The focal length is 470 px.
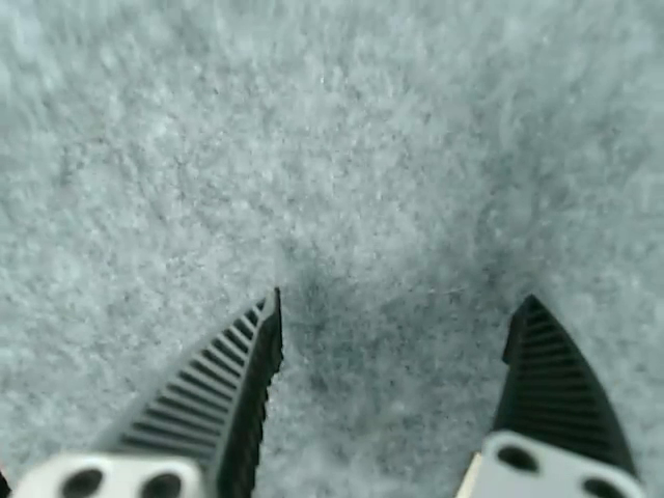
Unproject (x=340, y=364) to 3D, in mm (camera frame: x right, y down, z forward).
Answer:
(3, 34, 138)

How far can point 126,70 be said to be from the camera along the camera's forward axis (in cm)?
11.6

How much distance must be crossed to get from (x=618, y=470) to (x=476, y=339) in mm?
68

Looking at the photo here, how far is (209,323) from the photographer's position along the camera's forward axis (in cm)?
13.4

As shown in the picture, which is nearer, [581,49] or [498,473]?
[498,473]

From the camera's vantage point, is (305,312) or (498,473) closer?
(498,473)

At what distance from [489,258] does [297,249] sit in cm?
5.4

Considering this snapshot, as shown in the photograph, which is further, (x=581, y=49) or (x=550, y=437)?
(x=581, y=49)

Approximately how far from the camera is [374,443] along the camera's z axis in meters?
0.145

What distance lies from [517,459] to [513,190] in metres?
0.076

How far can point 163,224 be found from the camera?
0.126 metres

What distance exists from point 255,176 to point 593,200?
0.093m

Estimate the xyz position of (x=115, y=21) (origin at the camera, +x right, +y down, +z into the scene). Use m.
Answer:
(-0.052, -0.055, 0.113)

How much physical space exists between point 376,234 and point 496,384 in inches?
2.37

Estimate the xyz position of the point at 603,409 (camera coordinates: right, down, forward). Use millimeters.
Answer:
(49, 28, 84)

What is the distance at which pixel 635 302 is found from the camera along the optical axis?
139 millimetres

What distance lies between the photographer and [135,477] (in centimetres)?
6.8

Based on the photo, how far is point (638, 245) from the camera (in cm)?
13.4

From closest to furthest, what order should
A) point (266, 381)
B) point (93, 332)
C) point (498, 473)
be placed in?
point (498, 473), point (266, 381), point (93, 332)

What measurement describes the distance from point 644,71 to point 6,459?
210 mm

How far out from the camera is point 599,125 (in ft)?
0.409

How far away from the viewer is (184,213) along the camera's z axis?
125 mm

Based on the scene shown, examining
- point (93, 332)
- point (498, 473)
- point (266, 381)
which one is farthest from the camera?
point (93, 332)
